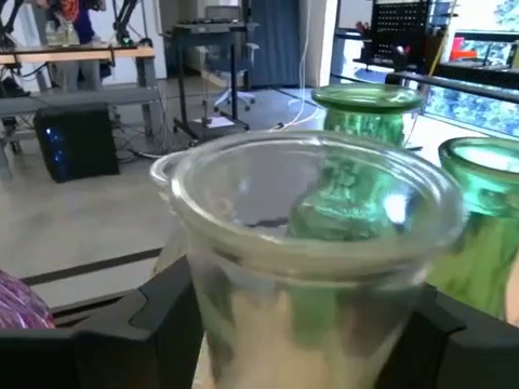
Horizontal side of the green vase at pixel x=513, y=174 where the fingertips appear: left
Gripper direction (vertical, image) to get away from the green vase at pixel x=513, y=174: down.
